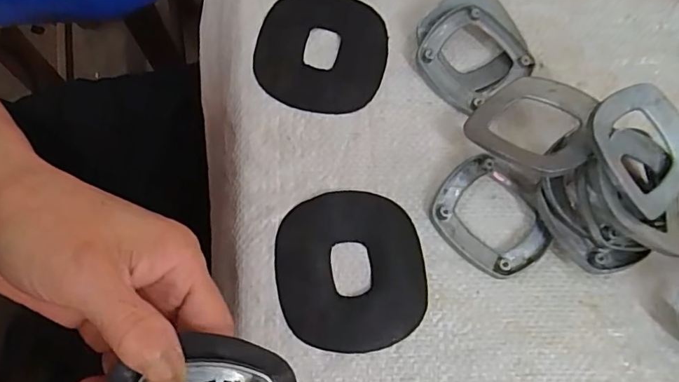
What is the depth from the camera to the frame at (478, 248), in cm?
27.1
